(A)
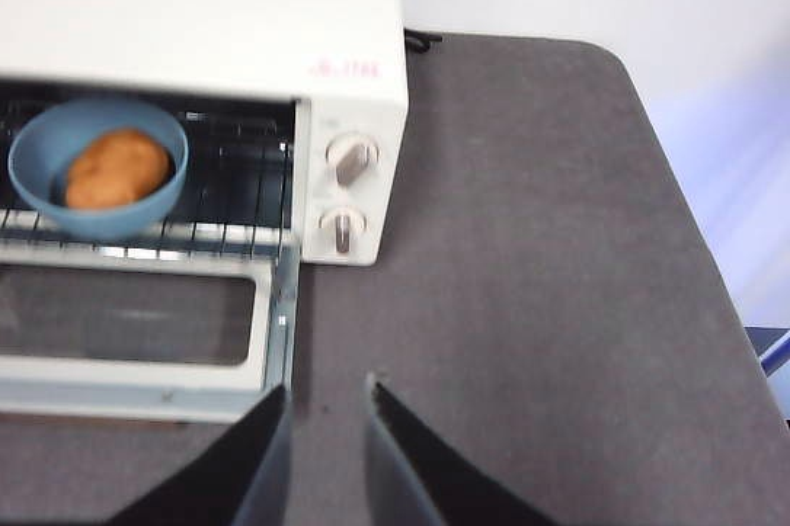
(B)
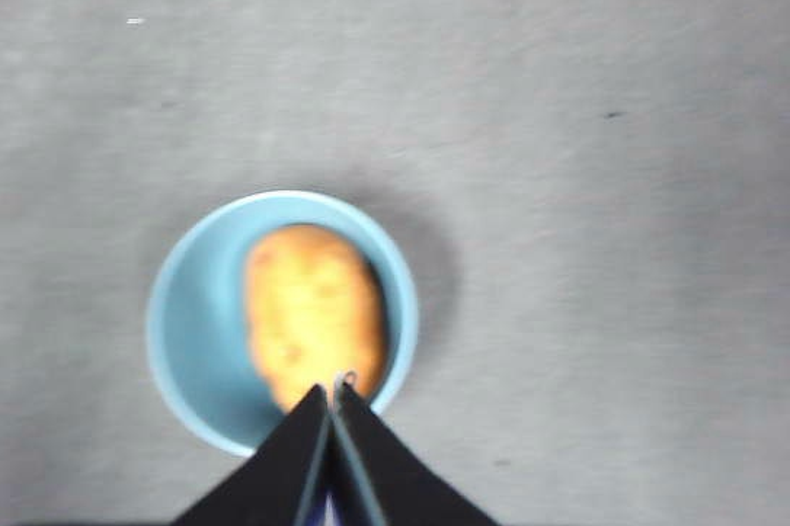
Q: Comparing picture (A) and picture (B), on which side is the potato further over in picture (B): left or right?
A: right
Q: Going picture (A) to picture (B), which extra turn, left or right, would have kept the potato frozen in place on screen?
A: right
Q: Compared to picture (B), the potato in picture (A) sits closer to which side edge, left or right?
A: left
